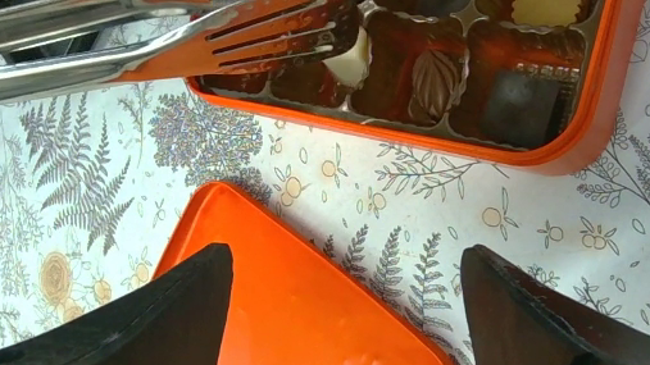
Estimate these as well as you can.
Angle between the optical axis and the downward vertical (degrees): 34
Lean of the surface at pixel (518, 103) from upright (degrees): 76
